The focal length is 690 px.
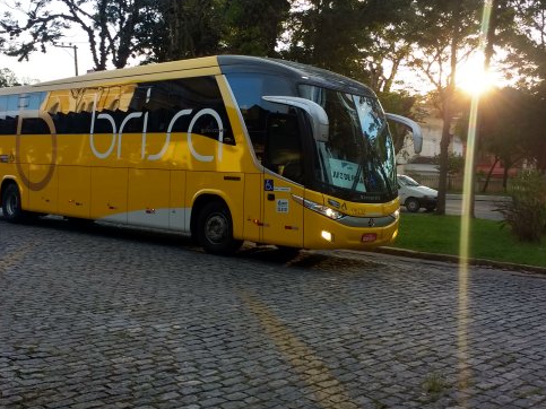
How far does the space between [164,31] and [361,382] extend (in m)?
25.2

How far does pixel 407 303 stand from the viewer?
28.5ft

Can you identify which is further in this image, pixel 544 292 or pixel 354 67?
pixel 354 67

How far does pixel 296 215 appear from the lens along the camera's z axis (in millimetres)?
11430

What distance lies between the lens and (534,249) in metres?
14.0

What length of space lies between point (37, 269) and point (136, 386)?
19.0 ft

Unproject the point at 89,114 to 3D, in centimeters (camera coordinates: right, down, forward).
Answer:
(-421, -206, 1556)

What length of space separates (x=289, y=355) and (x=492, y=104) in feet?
160

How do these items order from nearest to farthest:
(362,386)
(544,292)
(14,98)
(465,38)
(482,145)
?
1. (362,386)
2. (544,292)
3. (14,98)
4. (465,38)
5. (482,145)

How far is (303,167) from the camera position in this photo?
37.2 feet

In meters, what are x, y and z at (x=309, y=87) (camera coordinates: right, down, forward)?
(0.62, -2.00, 11.66)

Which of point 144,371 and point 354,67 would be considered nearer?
point 144,371

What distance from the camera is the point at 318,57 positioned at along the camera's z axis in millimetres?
22680

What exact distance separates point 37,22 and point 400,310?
25.4m

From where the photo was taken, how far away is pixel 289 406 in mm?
4726

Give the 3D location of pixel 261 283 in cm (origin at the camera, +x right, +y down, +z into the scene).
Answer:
(-17, 113, 995)

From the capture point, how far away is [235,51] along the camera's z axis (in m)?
22.5

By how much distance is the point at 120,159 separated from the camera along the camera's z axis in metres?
14.7

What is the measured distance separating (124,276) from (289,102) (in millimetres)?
3800

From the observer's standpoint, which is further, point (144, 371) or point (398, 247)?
point (398, 247)

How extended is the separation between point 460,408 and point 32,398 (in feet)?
9.64

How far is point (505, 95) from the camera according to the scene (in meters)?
50.2

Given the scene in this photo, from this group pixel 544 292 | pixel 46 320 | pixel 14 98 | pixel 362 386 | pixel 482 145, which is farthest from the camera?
pixel 482 145
